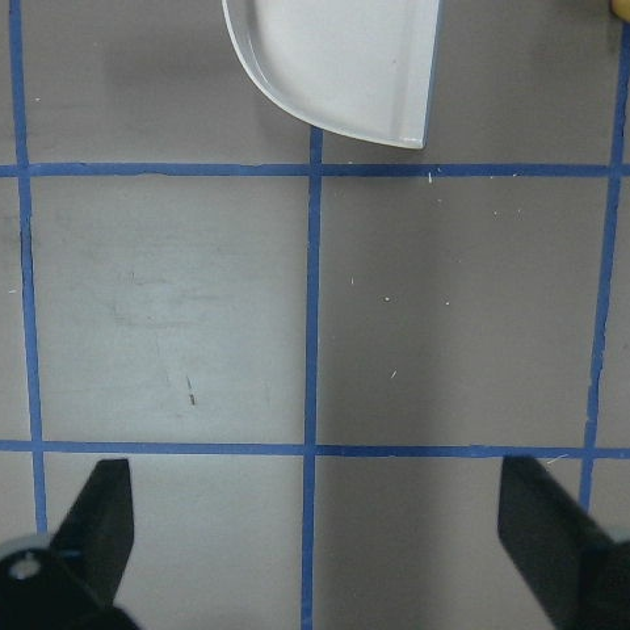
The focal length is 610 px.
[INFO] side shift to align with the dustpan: Right by 0.04 m
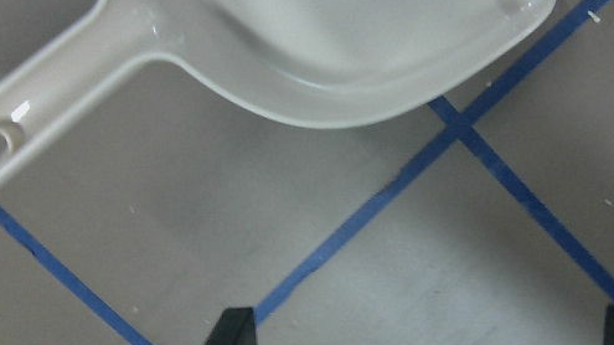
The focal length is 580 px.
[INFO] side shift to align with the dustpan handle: Left by 0.16 m
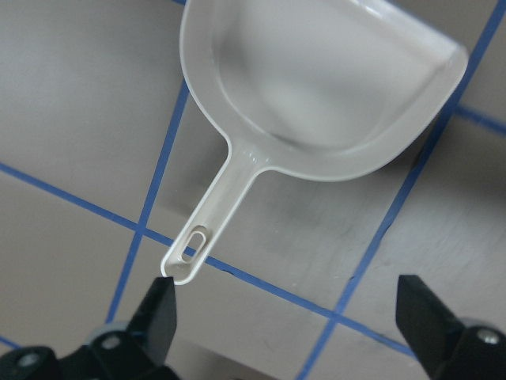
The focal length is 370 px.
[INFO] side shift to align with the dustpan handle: Left by 0.06 m
